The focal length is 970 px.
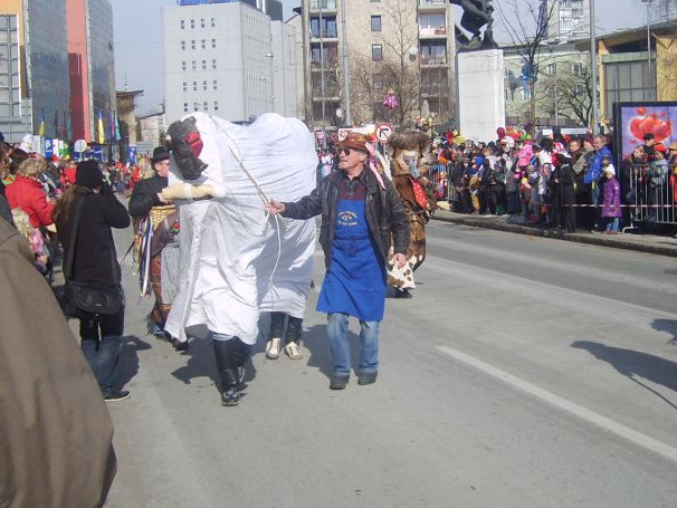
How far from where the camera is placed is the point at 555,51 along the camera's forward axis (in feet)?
190

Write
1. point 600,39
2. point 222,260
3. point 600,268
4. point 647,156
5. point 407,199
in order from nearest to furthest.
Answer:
1. point 222,260
2. point 407,199
3. point 600,268
4. point 647,156
5. point 600,39

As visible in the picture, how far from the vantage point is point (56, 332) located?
1.67 m

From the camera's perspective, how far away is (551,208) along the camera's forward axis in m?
20.7

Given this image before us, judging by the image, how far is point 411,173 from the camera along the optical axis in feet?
38.7

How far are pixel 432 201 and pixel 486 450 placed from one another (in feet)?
22.6

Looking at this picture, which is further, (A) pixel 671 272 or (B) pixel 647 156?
(B) pixel 647 156

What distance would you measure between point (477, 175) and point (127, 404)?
1987cm

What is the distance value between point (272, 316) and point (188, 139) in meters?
2.45

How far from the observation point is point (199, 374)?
829 cm

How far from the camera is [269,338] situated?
885 centimetres

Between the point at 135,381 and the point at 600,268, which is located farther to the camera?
the point at 600,268

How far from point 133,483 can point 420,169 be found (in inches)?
305

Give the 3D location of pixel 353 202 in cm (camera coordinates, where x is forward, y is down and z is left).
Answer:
(748, -40, -12)

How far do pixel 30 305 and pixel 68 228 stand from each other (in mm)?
5774

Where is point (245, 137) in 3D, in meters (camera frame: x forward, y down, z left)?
(7.35, -0.88, 0.70)

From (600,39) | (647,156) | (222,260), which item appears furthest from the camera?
(600,39)

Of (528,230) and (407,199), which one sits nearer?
(407,199)

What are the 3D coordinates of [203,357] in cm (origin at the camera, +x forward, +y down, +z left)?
(898, 96, 124)

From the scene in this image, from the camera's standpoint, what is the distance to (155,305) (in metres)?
9.96

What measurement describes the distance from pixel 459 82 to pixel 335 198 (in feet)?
87.9

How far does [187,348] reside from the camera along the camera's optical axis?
9.36m

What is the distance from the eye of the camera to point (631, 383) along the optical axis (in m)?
7.30
